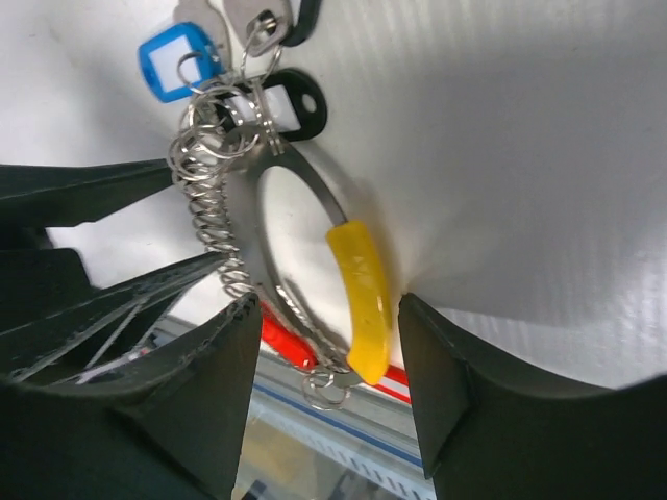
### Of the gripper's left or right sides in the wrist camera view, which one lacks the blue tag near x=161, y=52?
right

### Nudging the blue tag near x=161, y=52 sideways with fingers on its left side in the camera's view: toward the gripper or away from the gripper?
toward the gripper

